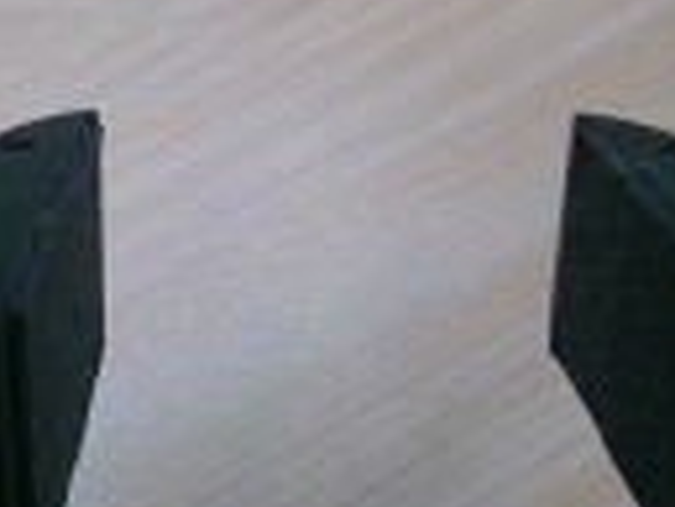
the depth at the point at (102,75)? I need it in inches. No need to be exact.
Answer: 7
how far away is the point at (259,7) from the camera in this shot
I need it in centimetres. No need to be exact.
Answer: 19
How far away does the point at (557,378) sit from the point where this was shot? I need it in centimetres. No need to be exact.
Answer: 16
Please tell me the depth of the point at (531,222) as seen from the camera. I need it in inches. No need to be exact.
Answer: 7
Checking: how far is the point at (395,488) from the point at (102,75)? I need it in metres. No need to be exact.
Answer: 0.08
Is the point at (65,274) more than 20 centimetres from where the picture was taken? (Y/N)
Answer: N
